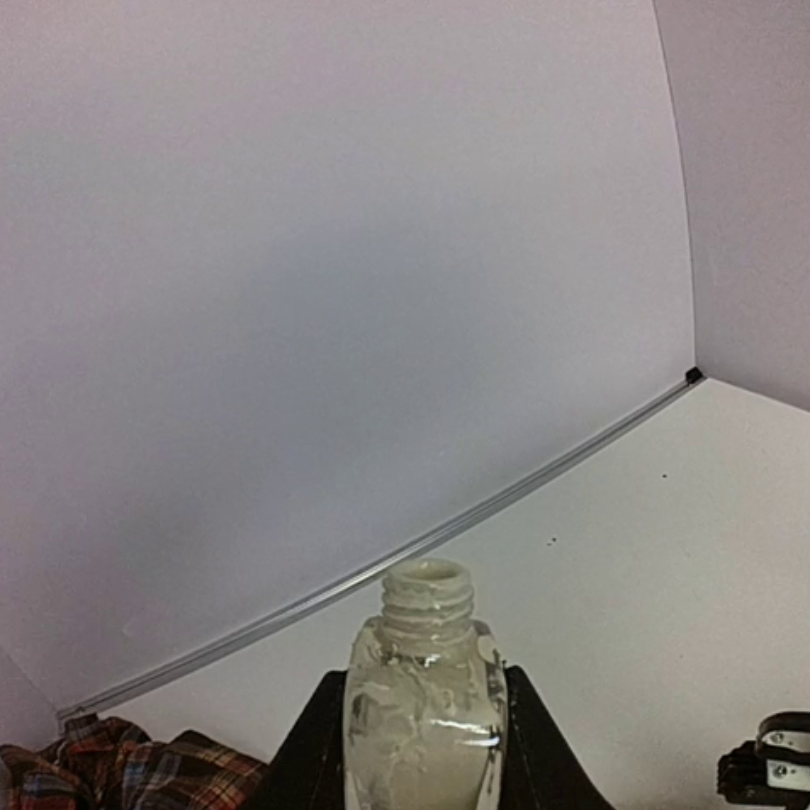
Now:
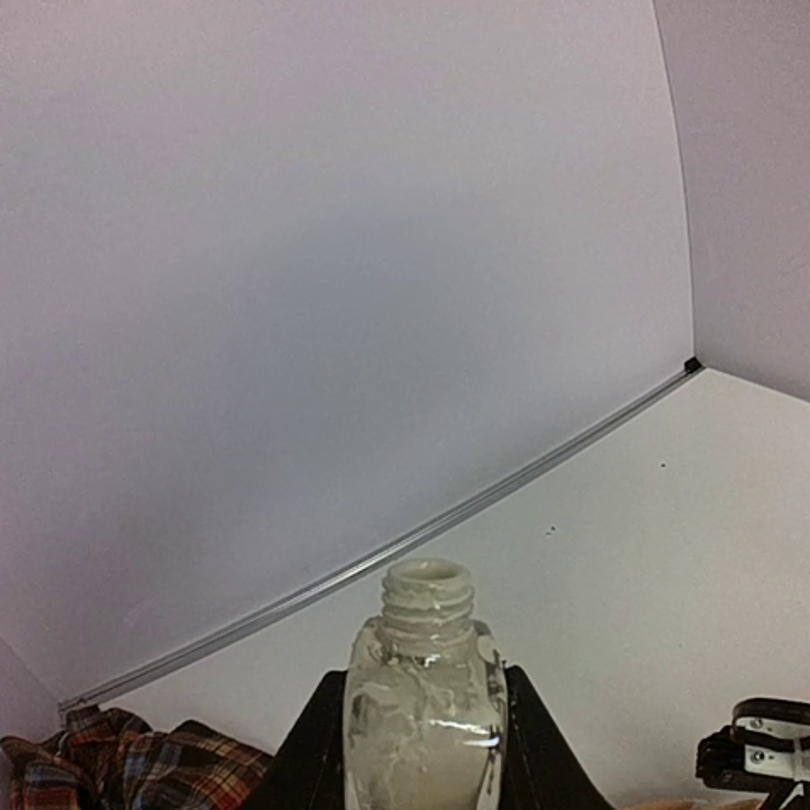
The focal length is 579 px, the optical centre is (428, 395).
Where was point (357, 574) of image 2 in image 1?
[356, 585]
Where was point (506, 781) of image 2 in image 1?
on the gripper
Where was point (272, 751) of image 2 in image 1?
[271, 757]
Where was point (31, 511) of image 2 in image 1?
[30, 520]
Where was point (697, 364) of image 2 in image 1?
[698, 374]
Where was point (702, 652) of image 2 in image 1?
[703, 664]
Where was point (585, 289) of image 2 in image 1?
[586, 299]
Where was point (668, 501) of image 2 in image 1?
[669, 512]
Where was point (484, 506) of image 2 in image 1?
[485, 517]
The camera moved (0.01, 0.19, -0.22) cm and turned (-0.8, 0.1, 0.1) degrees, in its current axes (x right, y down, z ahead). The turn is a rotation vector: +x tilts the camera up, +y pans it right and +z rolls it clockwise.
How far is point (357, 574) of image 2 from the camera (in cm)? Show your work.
Match in image 1: (356, 585)
Lens distortion: small
Corrected for the turn = (356, 585) rotated by (0.8, -0.1, -0.1) degrees = (356, 576)
Parallax in y = 576 − 574 = 2 px, too small to triangulate
Estimated depth ≈ 69.9 cm
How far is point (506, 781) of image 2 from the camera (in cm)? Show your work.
Match in image 1: it moves with the camera, so can't triangulate
Estimated depth ≈ 6.2 cm
